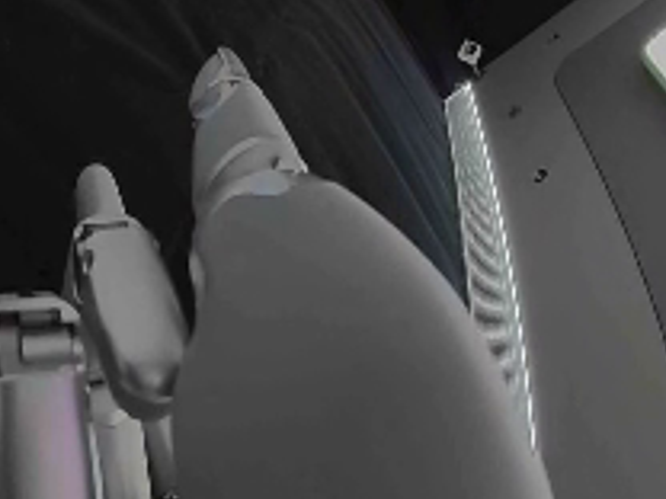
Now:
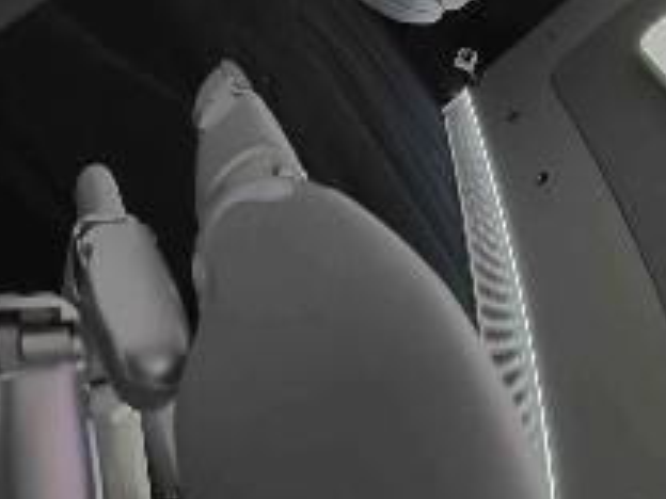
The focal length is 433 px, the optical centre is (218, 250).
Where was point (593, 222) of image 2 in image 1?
[590, 223]
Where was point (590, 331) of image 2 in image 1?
[582, 331]
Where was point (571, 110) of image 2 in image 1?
[572, 111]
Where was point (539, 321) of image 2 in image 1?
[531, 320]
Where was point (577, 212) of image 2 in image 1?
[574, 213]
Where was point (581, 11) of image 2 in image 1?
[587, 13]
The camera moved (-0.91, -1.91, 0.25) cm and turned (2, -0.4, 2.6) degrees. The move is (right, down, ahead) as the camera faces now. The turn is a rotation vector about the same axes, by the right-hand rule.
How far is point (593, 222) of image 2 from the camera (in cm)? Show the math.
Same point in image 1: (590, 223)
Lens distortion: too large to triangulate
Depth ≈ 155.1 cm
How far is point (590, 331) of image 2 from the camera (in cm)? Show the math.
Same point in image 1: (582, 331)
Lens distortion: too large to triangulate
Depth ≈ 137.6 cm
